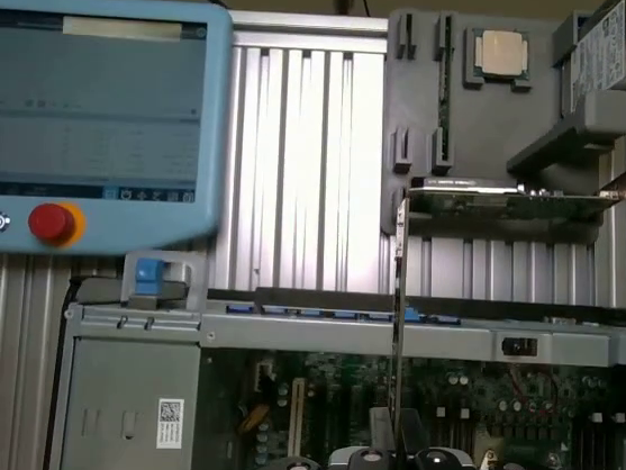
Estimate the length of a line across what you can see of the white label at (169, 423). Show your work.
Actual span ~ 2.5 cm
Edge pixels: (168, 447), (171, 399)
Apparent span = sqrt((171 - 168)**2 + (447 - 399)**2) = 48 px
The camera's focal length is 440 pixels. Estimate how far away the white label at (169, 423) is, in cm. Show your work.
Distance from the camera = focal length * actual span / apparent span = 440 * 2.5 / 48 = 22.9 cm
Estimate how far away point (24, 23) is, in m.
0.382
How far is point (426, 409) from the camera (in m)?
0.383
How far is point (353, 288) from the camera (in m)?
0.408
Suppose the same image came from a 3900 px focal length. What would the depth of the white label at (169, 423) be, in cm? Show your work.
Distance from the camera = focal length * actual span / apparent span = 3900 * 2.5 / 48 = 203.1 cm
